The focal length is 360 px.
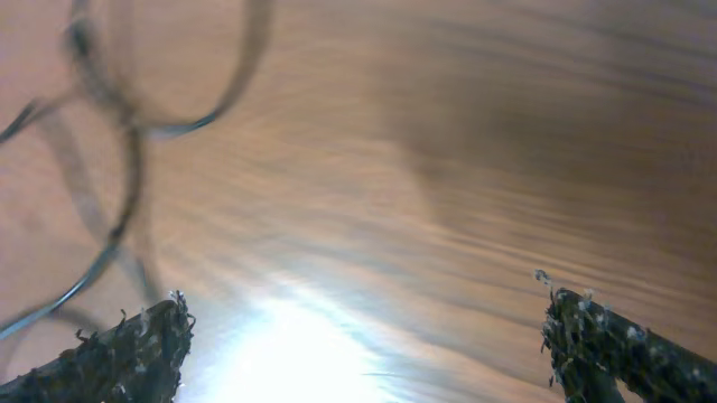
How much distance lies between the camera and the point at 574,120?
209 millimetres

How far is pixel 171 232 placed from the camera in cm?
25.0

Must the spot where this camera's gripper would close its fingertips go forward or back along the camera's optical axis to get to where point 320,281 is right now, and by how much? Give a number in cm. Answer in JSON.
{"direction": "forward", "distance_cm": 13.4}

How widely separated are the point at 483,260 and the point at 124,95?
0.274 meters

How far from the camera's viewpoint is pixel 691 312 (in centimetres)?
19.1

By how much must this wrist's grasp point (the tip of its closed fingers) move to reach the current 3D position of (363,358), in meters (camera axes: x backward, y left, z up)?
(-0.126, -0.005, -0.062)

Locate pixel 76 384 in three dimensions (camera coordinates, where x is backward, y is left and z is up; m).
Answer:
(-0.062, 0.048, -0.032)

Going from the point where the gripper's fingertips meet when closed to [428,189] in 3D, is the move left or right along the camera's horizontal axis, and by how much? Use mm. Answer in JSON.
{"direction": "right", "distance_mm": 45}

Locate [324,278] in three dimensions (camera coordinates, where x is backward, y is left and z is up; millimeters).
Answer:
(-228, 19, -49)

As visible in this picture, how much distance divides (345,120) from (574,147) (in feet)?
0.448

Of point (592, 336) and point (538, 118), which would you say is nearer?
point (592, 336)

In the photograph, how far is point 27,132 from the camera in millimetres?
279

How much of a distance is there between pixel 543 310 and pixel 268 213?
176mm

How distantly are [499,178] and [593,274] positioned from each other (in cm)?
7.4

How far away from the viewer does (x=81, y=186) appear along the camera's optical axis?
0.874 feet

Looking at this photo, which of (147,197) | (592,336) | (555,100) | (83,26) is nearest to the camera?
(592,336)

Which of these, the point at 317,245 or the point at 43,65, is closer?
the point at 317,245

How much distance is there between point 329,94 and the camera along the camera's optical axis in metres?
0.237

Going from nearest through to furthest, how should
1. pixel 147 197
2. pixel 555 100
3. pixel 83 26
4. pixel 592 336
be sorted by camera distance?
pixel 592 336 < pixel 555 100 < pixel 147 197 < pixel 83 26

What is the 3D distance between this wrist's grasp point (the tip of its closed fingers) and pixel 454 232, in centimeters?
13.6

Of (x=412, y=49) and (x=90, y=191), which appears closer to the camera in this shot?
(x=412, y=49)

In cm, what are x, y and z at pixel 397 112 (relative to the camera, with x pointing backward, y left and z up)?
(-22.8, -2.6, 5.5)

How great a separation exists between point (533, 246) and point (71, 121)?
0.336 m

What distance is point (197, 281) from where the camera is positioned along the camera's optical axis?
0.244 m

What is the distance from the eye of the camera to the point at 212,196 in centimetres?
24.7

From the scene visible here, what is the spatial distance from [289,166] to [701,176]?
235 mm

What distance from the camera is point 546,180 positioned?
0.687 feet
